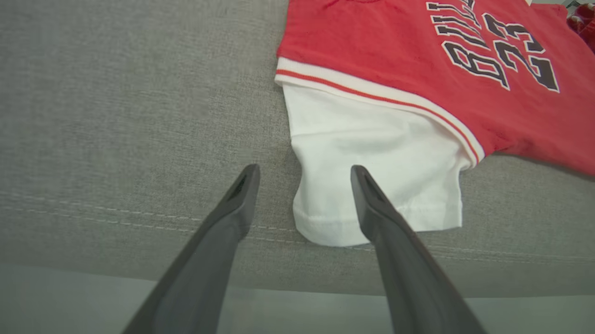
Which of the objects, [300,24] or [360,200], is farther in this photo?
[300,24]

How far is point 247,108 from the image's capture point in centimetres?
13.6

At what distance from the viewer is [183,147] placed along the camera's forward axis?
12.5cm

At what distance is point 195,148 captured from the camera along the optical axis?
12.6 centimetres

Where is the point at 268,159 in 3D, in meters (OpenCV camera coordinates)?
(-0.017, -0.001, 0.134)

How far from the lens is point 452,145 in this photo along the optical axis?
0.478 feet

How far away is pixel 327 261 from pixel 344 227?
0.115ft

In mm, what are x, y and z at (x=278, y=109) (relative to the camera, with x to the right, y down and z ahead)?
(-12, -32, 140)

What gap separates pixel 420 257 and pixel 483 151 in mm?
133

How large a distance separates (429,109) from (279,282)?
0.147 m

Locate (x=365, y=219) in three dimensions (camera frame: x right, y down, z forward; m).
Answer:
(0.024, 0.022, 0.082)

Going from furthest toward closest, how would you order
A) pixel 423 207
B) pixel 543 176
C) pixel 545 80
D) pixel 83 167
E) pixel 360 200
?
pixel 545 80 > pixel 543 176 > pixel 423 207 > pixel 83 167 > pixel 360 200

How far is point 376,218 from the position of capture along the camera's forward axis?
7.6 cm

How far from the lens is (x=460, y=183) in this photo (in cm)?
16.0

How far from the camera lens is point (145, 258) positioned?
4.96 inches

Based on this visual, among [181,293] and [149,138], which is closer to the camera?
[181,293]

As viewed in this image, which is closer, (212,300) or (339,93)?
(212,300)

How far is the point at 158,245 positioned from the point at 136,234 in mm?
13

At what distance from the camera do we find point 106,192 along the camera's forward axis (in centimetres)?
11.5

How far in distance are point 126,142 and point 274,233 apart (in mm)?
95

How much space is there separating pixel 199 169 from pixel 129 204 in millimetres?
40

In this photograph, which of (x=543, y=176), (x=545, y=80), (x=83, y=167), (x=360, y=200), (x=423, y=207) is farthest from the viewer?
(x=545, y=80)

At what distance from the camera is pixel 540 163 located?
0.602 feet
